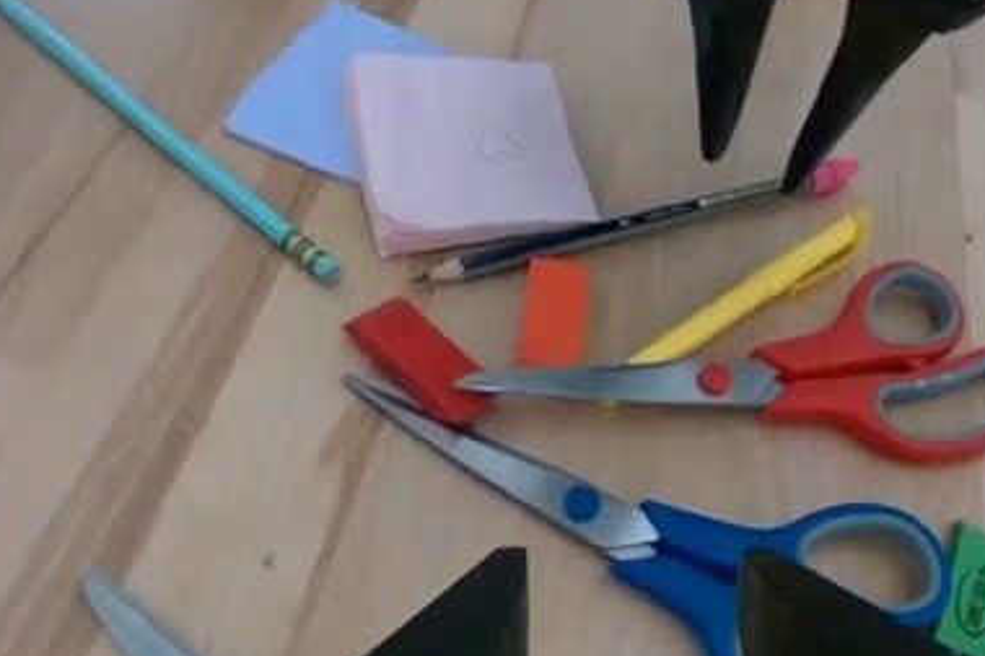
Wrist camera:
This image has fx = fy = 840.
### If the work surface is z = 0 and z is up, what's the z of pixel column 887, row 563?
approx. 0.0 cm

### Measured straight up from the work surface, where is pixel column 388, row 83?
approx. 1.7 cm

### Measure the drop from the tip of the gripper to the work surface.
approx. 11.5 cm

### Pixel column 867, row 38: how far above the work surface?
approx. 8.2 cm

